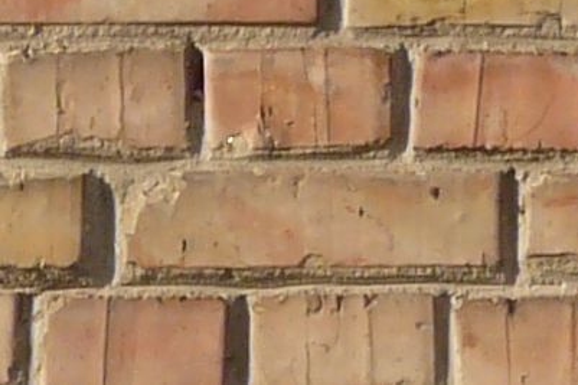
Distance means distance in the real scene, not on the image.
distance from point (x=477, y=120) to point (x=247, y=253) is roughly 0.2 m
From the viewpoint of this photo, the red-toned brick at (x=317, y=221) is 1.4 m away.
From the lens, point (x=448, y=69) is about 1.5 m away.
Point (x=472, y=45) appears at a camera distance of 1.5 m.
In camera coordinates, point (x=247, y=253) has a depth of 1.4 m.
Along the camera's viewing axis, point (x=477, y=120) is 1.5 m out.
